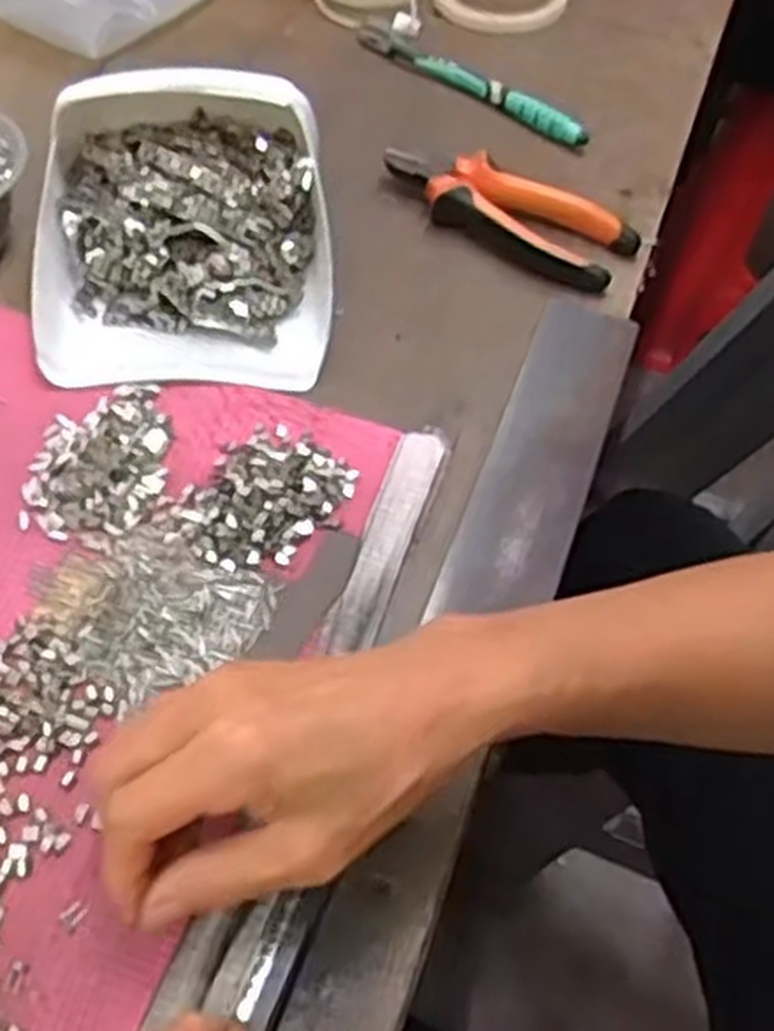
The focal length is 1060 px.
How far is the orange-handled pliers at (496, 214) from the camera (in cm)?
61.3
